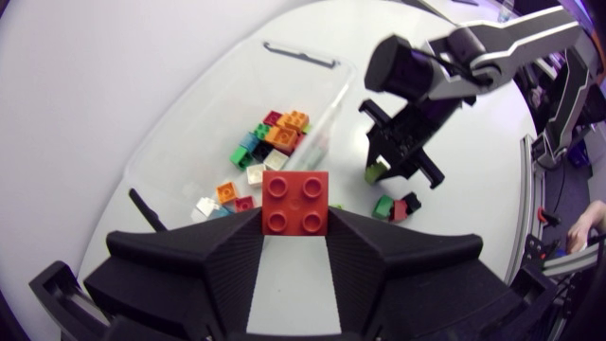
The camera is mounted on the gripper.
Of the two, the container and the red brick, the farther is the container.
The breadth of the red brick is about 3 cm.
